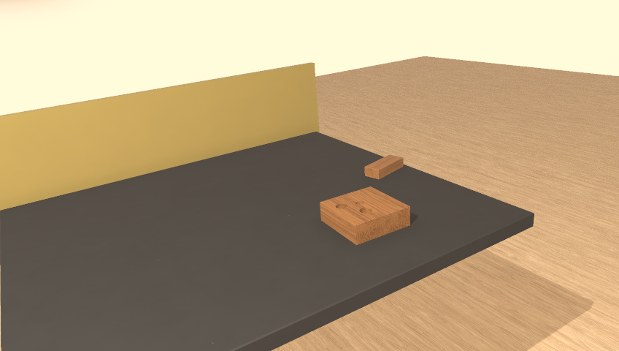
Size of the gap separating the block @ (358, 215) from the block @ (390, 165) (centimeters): 12.9
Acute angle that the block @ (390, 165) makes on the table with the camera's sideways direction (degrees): 46
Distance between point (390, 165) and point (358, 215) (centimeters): 30.3
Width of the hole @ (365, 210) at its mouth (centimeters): 2.4
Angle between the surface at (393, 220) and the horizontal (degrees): 90
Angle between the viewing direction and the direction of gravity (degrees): 69
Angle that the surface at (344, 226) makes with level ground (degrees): 90
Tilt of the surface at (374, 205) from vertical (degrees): 89
